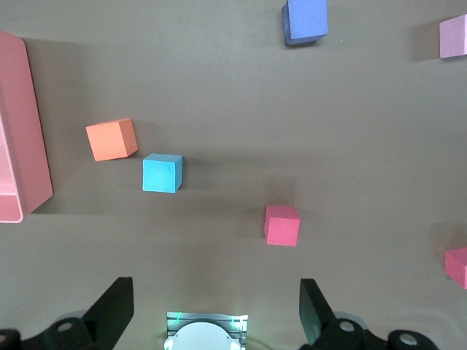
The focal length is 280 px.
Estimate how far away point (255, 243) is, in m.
0.626
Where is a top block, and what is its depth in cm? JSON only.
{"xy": [453, 43], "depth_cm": 47.6}
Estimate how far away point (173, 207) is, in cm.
59.9
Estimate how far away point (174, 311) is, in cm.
68.4
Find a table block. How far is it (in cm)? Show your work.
Position in the image: (163, 169)
Edge pixels: (143, 172), (182, 173)
Size in pixels = √((182 - 143)² + (173 - 172)²) = 39 px
Real size ≈ 7.3 cm
Distance = focal length · real size / size in pixels = 280 · 7.3 / 39 = 52.4 cm
